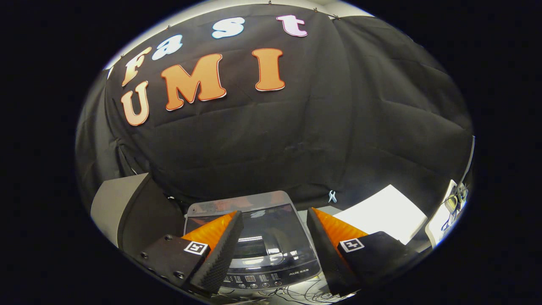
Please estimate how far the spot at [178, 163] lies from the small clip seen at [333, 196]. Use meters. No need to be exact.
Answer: Roughly 1.50 meters.
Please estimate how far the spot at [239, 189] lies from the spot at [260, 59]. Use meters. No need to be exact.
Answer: Roughly 1.11 meters.
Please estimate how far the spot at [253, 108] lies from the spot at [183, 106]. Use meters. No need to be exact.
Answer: Roughly 0.45 meters.
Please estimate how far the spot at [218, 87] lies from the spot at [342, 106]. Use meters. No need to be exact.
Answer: Roughly 0.91 meters.
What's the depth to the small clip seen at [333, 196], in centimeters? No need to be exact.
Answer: Roughly 133 centimeters.
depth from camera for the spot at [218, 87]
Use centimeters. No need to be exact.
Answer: Roughly 65 centimeters.
